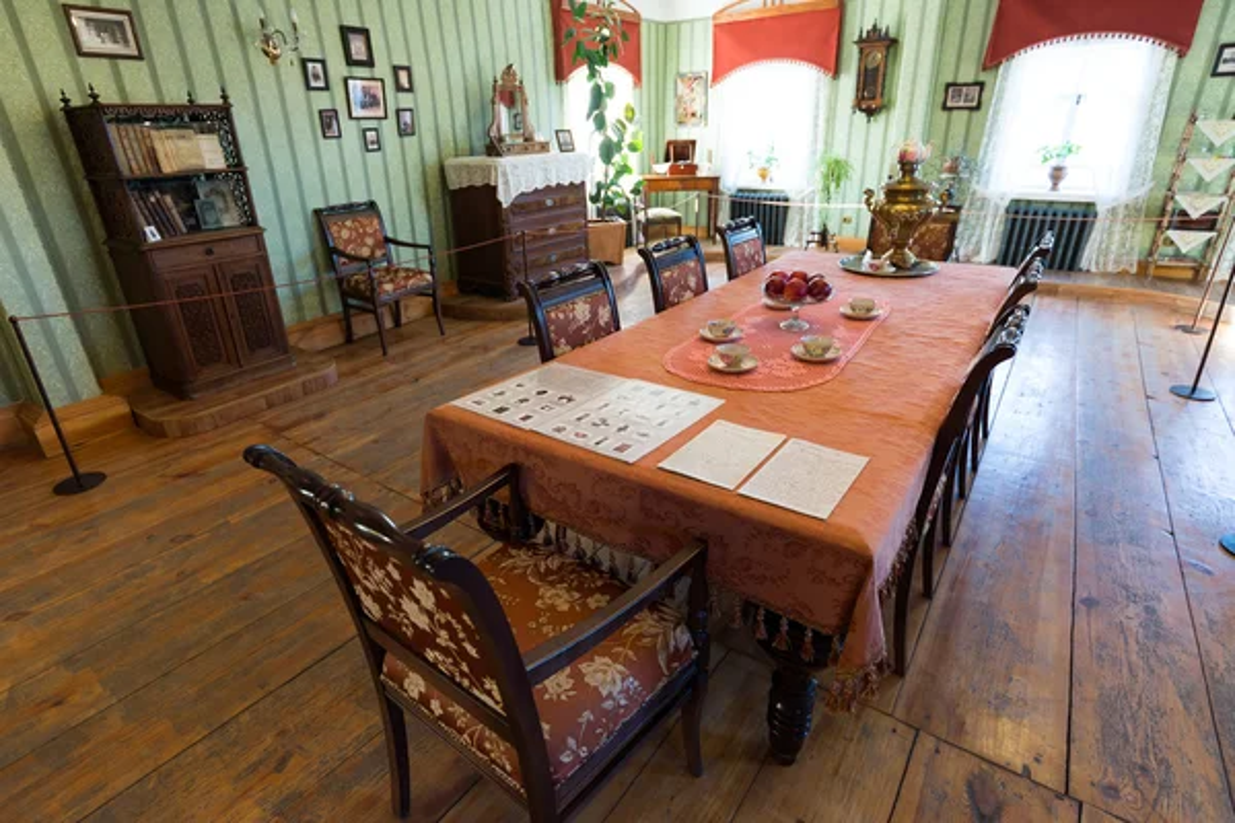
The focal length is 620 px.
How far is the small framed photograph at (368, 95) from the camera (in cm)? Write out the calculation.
Edges: (365, 77), (365, 119)
True size ≈ 29.6 cm
Apparent size = 119 − 77 = 42 px
Depth = focal length × true size / apparent size = 620 × 29.6 / 42 = 437.0 cm
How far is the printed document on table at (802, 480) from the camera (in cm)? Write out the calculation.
Edges: (737, 491), (868, 458)
True size ≈ 26.8 cm
Apparent size = √((868 − 737)² + (491 − 458)²) = 135 px
Depth = focal length × true size / apparent size = 620 × 26.8 / 135 = 123.1 cm
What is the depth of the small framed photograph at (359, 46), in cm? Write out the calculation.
Edges: (353, 26), (360, 67)
True size ≈ 28.1 cm
Apparent size = √((360 − 353)² + (67 − 26)²) = 42 px
Depth = focal length × true size / apparent size = 620 × 28.1 / 42 = 414.8 cm
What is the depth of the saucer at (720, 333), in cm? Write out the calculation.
Edges: (699, 332), (742, 334)
True size ≈ 14.3 cm
Apparent size = √((742 − 699)² + (334 − 332)²) = 43 px
Depth = focal length × true size / apparent size = 620 × 14.3 / 43 = 206.2 cm
